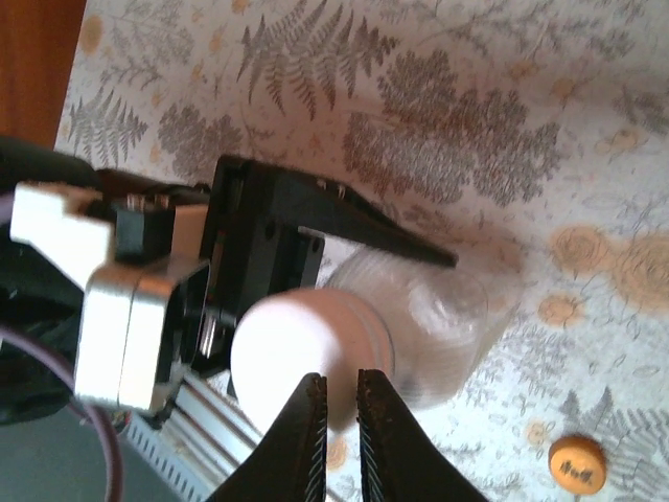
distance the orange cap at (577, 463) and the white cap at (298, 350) 22.8 centimetres
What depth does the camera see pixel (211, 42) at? 39.1 centimetres
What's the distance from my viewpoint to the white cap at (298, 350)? 10.0 centimetres
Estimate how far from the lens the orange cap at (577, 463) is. 23.8 centimetres
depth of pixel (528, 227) 25.9 centimetres
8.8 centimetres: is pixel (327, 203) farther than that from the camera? yes
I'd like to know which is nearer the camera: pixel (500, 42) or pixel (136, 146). pixel (500, 42)
